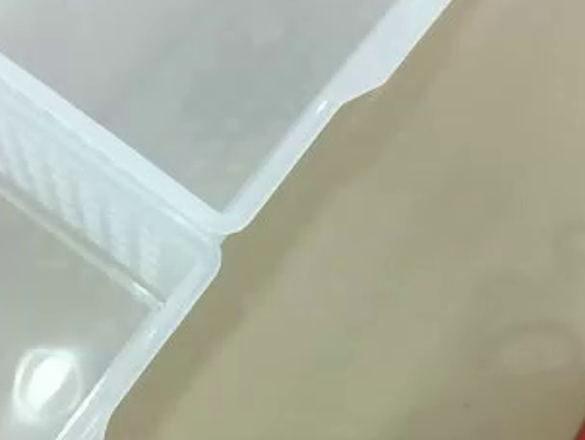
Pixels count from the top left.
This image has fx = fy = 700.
Operator: Which is the closer of the two, the spot at x=16, y=409 or the spot at x=206, y=6?
Robot: the spot at x=16, y=409
Operator: From where this photo was taken, how far away is the spot at x=432, y=400? Answer in millimetres. Roughly is fine. Write numbers in words.
Robot: two hundred sixty-four millimetres
Operator: Is the spot at x=380, y=218 less than 400 millimetres from the camera?
Robot: yep
Operator: Find the distance between the spot at x=380, y=218 and the spot at x=432, y=400. Answer in millimetres. Roughly is fine. Write numbers in words.
Robot: seventy-six millimetres
Operator: Where along the depth axis is the spot at x=90, y=359, counting from the camera? Answer in millimetres. Roughly is fine. Write numbers in words.
Robot: two hundred forty-five millimetres
Operator: How far from the camera would you say the spot at x=514, y=357 is? Answer in millimetres. Roughly is fine. Write numbers in words.
Robot: two hundred seventy-five millimetres
Operator: distance the spot at x=558, y=375 and the spot at x=16, y=409
Answer in millimetres. Roughly is fine. Write numbers in words.
Robot: two hundred seventeen millimetres
Operator: The spot at x=558, y=375 — depth? Answer in millimetres. Roughly is fine. Write numbers in words.
Robot: two hundred seventy-six millimetres
